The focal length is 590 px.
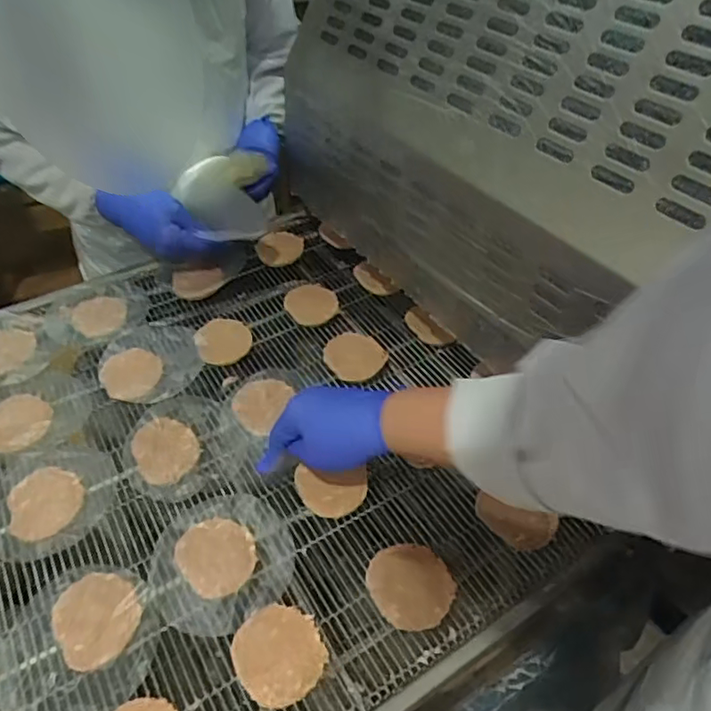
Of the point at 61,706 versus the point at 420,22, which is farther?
the point at 420,22

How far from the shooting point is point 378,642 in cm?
46.6

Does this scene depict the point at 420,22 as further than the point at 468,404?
Yes

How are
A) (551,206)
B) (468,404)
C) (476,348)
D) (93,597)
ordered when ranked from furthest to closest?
(476,348)
(551,206)
(93,597)
(468,404)

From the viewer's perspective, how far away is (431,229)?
2.009 ft

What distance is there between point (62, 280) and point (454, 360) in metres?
2.193

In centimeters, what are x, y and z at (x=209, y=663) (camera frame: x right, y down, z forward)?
(-11.2, 23.6, 45.5)

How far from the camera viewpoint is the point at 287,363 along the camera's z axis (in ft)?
2.219

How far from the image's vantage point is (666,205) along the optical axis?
0.426 meters

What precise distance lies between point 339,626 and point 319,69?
0.596m

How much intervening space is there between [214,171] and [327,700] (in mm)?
632

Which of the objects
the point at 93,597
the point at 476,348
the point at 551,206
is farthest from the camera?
the point at 476,348

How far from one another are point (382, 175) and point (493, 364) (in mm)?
232

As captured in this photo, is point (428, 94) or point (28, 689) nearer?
point (28, 689)

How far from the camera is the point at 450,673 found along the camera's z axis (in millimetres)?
444

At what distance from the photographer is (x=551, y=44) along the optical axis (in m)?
0.497

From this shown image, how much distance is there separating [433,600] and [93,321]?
20.21 inches

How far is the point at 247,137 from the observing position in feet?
2.698

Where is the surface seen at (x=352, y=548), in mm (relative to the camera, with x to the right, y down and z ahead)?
(-3, 171, 525)

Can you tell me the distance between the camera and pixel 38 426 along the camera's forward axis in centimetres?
61.0

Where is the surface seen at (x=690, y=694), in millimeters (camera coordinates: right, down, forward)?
(233, 235, 411)

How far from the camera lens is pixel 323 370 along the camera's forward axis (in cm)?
67.7

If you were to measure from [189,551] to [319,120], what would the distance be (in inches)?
19.69
